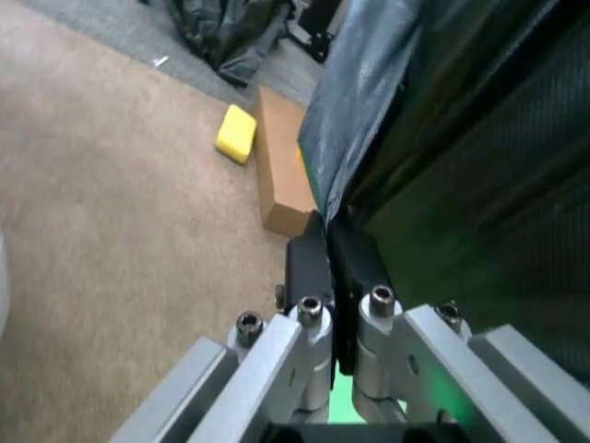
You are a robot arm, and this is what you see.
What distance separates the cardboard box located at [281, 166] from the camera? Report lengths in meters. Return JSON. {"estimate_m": 0.607}
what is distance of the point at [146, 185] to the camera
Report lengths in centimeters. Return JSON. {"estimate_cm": 46.8}
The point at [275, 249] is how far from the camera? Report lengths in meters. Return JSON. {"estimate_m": 0.565}
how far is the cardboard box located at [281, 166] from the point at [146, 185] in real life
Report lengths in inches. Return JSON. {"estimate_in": 10.0}
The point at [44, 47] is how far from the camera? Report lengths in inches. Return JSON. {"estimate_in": 19.3}
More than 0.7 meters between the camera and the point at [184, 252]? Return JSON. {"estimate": false}
